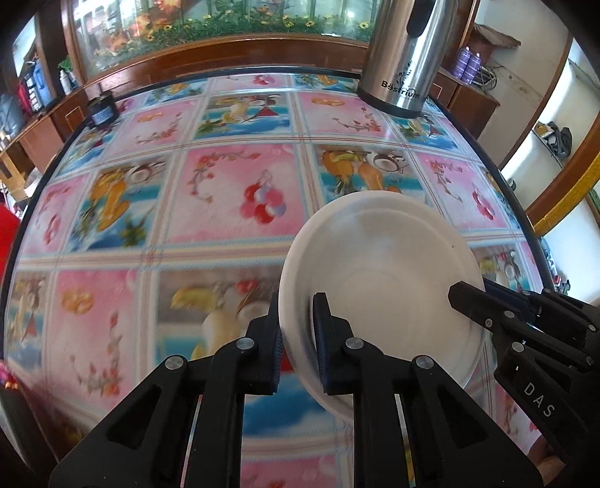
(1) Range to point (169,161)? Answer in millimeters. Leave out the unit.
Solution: 222
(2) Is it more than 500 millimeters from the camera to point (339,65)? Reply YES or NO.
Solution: YES
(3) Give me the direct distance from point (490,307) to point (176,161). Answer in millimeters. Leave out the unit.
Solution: 304
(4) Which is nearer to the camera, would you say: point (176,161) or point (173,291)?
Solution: point (173,291)
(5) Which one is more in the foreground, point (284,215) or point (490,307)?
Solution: point (490,307)
